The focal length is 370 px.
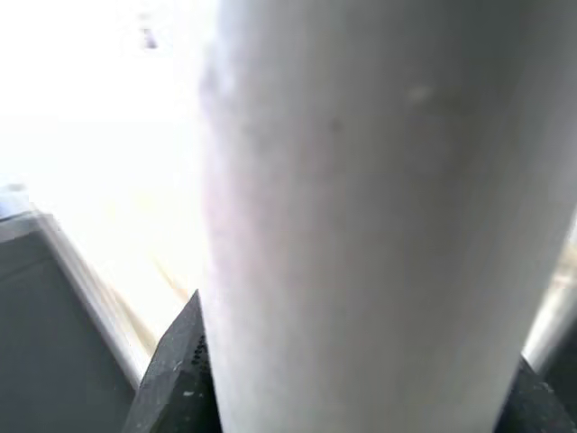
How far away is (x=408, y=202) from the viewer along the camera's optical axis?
4.6 centimetres

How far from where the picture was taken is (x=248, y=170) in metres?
0.049

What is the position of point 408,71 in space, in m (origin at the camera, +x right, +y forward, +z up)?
(0.014, 0.042, 0.016)

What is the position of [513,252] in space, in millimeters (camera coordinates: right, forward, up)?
(32, 51, -6)

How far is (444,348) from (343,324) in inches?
0.64

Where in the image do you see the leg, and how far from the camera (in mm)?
(361, 217), 47 mm

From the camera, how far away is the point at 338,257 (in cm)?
4.9

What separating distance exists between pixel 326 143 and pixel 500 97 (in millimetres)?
21

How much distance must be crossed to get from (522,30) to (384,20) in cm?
1.6

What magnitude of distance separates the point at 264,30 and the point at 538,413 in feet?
0.240

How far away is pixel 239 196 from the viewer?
0.051 m

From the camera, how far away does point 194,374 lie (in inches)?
2.44

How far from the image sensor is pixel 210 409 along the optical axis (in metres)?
0.061

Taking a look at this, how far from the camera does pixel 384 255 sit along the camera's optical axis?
4.8 centimetres

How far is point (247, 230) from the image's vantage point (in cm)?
5.2
